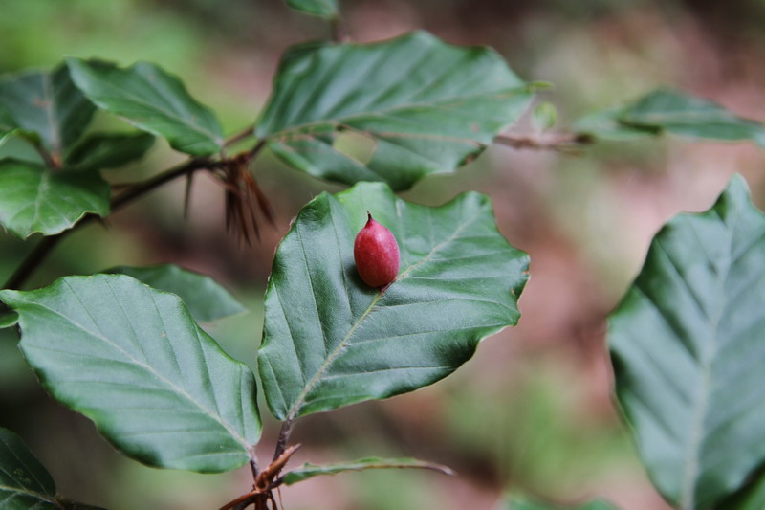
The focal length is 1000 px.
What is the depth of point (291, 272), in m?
0.13
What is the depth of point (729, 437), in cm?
12.0
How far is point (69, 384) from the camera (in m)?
0.12
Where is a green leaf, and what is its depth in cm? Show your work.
Position in the image: (389, 106)
Endpoints: (261, 118), (529, 97)
Size in pixels = sqrt((529 - 261)^2 + (118 - 97)^2) = 269 px
Real size ≈ 4.6 cm
Distance from the camera = focal length * real size / size in pixels = 1000 * 4.6 / 269 = 17.1 cm
